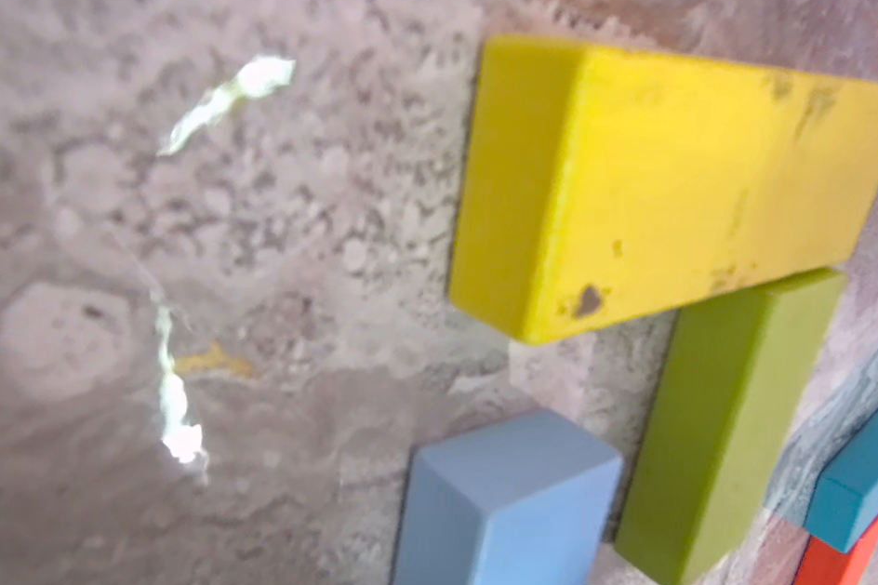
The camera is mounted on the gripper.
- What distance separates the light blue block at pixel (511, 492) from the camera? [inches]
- 3.1 in
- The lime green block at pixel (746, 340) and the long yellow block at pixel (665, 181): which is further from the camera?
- the lime green block
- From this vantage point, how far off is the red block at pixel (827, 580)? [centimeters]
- 24.9 cm
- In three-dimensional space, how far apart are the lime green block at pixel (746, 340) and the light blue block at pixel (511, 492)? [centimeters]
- 5.6 cm
